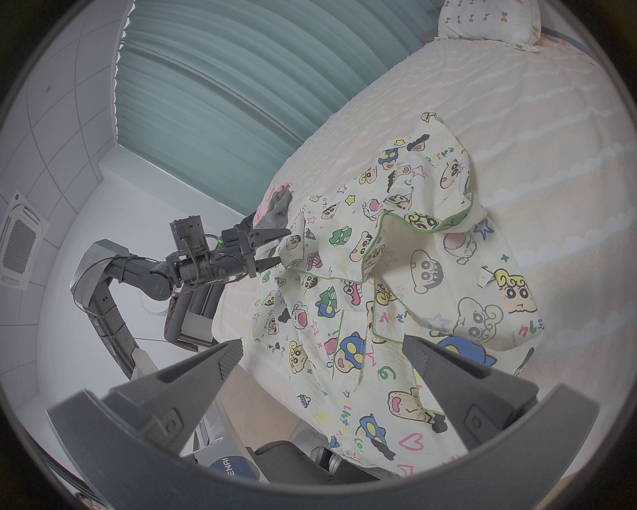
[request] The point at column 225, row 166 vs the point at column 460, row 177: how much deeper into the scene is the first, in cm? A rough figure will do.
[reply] approx. 169 centimetres
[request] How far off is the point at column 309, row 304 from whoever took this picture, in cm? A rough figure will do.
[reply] approx. 29 centimetres
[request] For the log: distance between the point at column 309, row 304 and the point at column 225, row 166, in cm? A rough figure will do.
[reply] approx. 225 centimetres
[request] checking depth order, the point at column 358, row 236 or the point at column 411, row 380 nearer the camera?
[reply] the point at column 411, row 380
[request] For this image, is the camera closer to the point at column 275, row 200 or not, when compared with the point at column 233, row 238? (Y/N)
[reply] N
